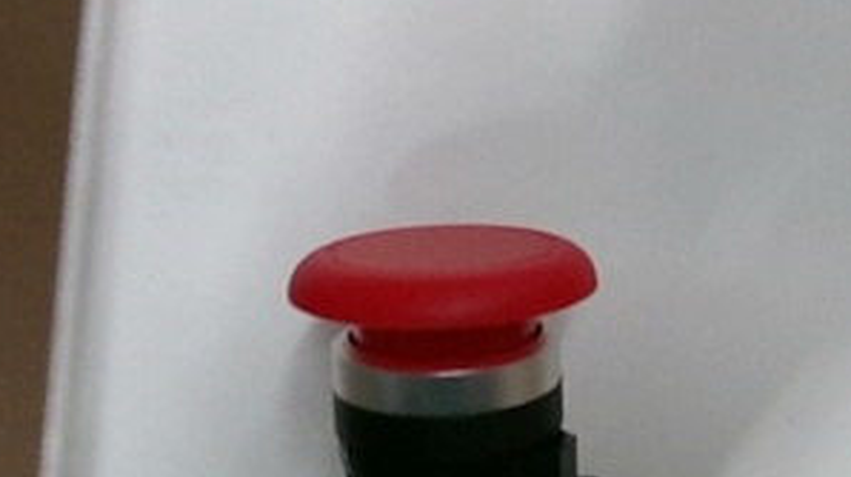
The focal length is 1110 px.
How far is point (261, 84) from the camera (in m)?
0.148
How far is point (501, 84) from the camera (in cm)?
15.3
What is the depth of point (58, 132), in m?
0.300
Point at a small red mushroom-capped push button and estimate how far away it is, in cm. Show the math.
Pixel: (432, 301)
Edges: (292, 298), (583, 298)
Apparent size = 583 − 292 = 291 px
True size ≈ 3.5 cm
Distance from the camera = focal length × true size ÷ apparent size = 1110 × 3.5 ÷ 291 = 13.4 cm
